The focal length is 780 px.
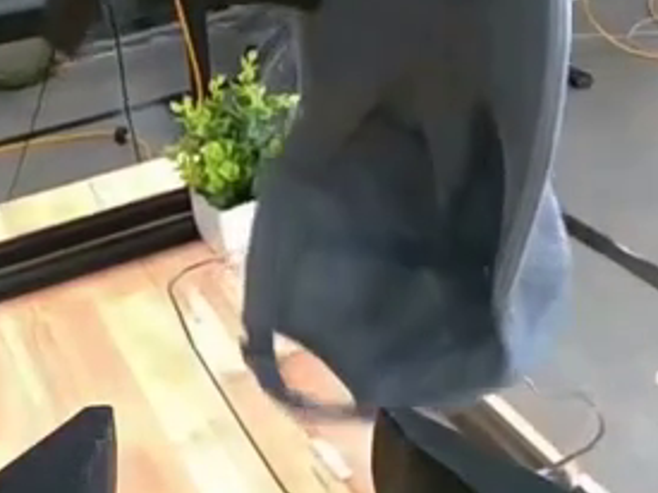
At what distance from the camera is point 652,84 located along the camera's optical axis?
3236 mm

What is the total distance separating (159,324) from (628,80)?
3005 mm

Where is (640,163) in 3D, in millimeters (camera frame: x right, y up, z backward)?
(968, 255, -2723)

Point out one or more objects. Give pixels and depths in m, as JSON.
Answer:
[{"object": "small green potted plant", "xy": [230, 140], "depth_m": 0.650}]

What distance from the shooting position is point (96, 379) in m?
0.591

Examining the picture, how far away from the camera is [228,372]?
1.978 feet

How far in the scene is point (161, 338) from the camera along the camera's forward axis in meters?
0.635

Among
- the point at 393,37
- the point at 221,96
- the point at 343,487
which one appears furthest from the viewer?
the point at 221,96

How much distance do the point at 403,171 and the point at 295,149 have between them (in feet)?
0.188

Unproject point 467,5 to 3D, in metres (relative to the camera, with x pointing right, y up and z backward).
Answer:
(0.050, 0.090, -0.314)

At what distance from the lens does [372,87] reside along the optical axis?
1.198 ft

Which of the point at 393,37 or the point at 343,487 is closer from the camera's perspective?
the point at 393,37

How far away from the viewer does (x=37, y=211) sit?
80.1cm

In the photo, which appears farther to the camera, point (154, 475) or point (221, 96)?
point (221, 96)

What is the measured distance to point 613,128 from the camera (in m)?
2.944

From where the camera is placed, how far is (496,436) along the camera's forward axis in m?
0.545

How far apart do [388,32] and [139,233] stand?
0.460 m

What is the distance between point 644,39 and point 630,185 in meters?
1.276
